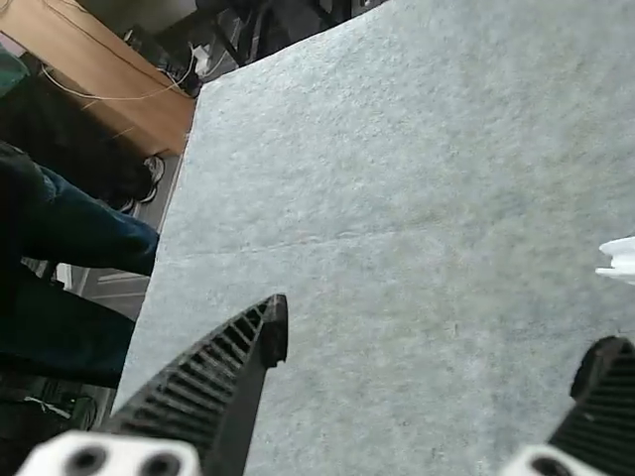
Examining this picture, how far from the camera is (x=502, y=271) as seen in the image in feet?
1.05

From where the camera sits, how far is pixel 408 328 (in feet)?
1.12

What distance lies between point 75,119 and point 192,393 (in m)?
1.85

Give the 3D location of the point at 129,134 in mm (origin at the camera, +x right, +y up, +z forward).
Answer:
(-718, 395, 1822)

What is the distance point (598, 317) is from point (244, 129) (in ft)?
1.36

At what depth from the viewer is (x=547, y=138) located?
1.116 ft

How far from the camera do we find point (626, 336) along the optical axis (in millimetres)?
267

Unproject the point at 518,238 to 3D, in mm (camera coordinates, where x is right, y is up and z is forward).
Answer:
(151, -4, 323)

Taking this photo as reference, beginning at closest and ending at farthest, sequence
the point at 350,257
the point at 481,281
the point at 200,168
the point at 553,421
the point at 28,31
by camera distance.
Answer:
the point at 553,421 < the point at 481,281 < the point at 350,257 < the point at 200,168 < the point at 28,31

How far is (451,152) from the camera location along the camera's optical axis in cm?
38.0

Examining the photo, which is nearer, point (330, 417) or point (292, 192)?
point (330, 417)

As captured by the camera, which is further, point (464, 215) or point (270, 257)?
point (270, 257)

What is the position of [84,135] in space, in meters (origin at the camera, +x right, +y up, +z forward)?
(-0.847, 0.369, 1.720)

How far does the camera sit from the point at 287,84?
21.23 inches

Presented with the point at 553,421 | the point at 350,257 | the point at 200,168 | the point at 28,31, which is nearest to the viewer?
the point at 553,421

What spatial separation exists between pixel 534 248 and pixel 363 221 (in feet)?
0.46

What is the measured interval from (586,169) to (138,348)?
46.2cm

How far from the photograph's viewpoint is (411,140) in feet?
1.34

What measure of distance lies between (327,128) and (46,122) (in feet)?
4.93

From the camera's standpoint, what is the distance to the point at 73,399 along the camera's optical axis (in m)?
1.52

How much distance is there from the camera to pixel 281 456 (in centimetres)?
36.0

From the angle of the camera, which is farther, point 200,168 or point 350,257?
point 200,168

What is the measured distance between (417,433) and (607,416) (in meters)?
0.25
